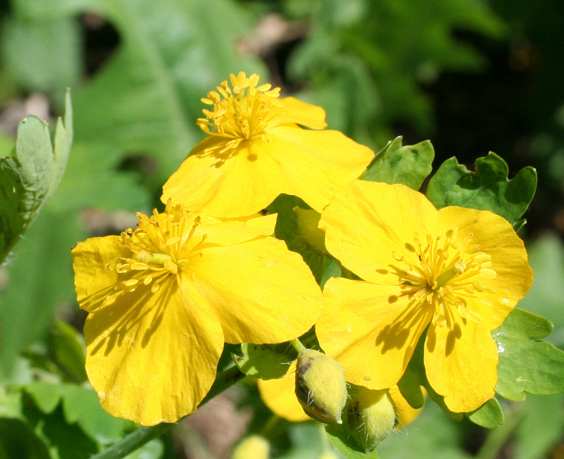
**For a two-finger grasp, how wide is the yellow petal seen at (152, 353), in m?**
0.014 m.

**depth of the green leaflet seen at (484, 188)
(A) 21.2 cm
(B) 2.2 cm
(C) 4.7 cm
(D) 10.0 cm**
D

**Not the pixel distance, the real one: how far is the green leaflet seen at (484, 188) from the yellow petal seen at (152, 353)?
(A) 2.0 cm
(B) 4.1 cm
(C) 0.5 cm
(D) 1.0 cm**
B

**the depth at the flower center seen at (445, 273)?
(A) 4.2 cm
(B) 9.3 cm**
B

